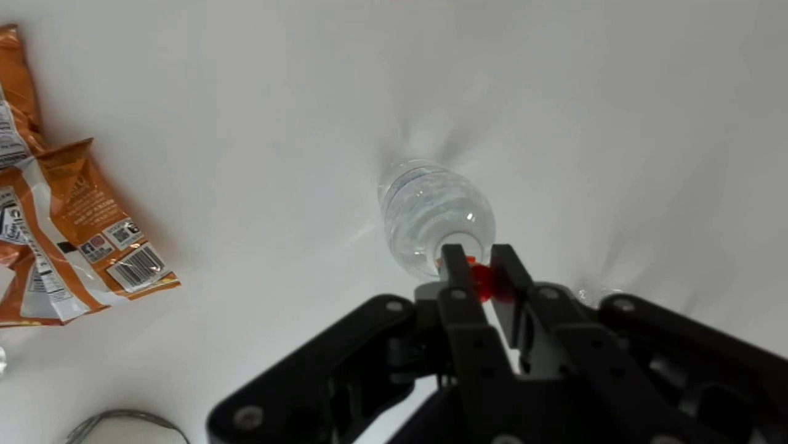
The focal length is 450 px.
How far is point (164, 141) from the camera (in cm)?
37.8
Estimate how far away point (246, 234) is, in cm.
40.2
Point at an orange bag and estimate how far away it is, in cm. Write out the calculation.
Position in the image: (88, 266)
Endpoints: (41, 155), (92, 311)
Size in the image = √((92 - 41)² + (311 - 155)²) = 164 px
Physical size ≈ 12.6 cm
Depth = focal length · physical size / size in the image = 450 · 12.6 / 164 = 34.6 cm
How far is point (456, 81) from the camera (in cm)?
38.2
